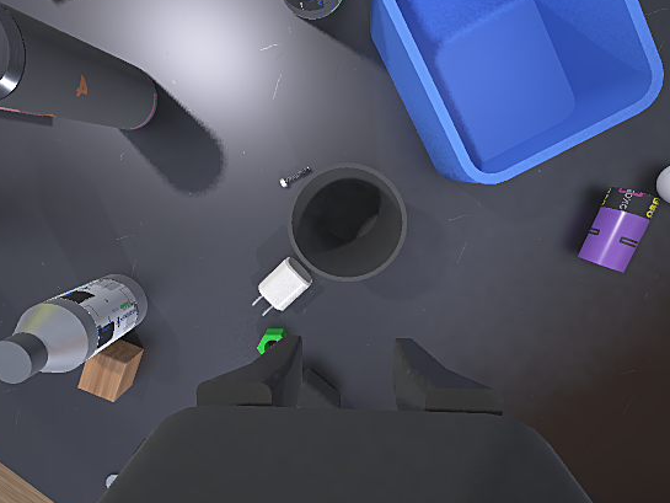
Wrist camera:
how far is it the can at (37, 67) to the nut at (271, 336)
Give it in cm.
Around 24.7 cm, point to point.
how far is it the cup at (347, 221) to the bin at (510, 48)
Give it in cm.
Around 18.8 cm, point to point.
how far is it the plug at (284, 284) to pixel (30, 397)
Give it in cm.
Around 30.2 cm, point to point.
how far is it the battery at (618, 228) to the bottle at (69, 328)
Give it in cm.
Around 41.5 cm, point to point.
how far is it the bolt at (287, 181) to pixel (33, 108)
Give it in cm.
Around 17.0 cm, point to point.
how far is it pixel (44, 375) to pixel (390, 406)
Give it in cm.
Around 34.5 cm, point to point.
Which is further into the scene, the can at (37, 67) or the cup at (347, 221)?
The more distant is the cup.
